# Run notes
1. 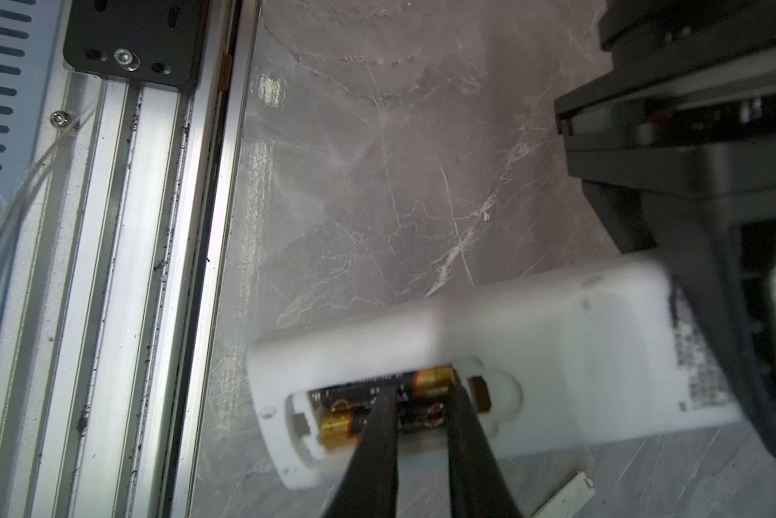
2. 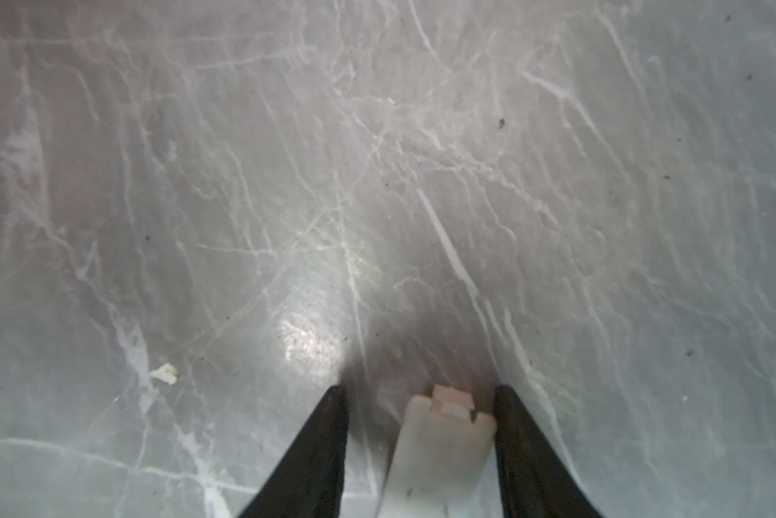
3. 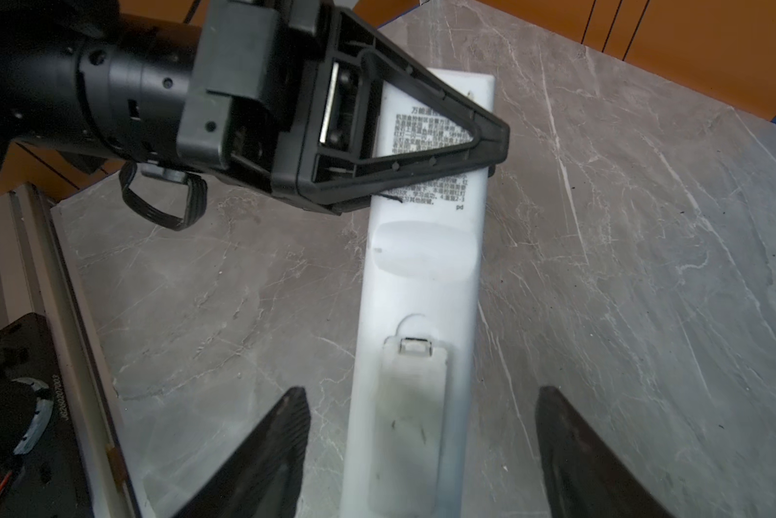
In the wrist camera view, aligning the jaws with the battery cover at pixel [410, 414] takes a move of 0.2 inches to the left and 1.2 inches down.
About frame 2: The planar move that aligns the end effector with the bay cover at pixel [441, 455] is 0.2 inches to the right and 0.5 inches down.
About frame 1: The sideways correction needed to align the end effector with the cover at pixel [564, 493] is 4.8 inches to the right.
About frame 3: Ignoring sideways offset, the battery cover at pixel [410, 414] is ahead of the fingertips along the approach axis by 0.7 inches.
